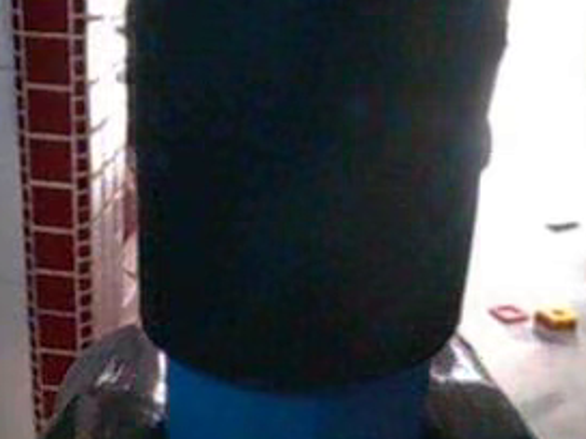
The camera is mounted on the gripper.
(1) Depth check: is point column 91, row 295 in front of point column 82, row 431 from the camera's point of view?
A) Yes
B) No
Solution: B)
(2) Tell me the depth offset from point column 108, row 433 to point column 57, row 276.
A) 48.0 cm
B) 81.6 cm
Solution: B)
(3) Assess if point column 74, row 149 is at a larger distance from the camera than point column 173, row 338.
A) No
B) Yes
Solution: B)
(4) From the camera, how far is point column 91, row 218?
A) 140.6 cm
B) 87.5 cm
C) 54.5 cm
D) 226.0 cm
Solution: B)
(5) Please determine how far apart point column 173, row 338 and point column 57, row 276 are.
A) 157.3 cm
B) 85.3 cm
C) 290.4 cm
D) 535.9 cm
Solution: B)
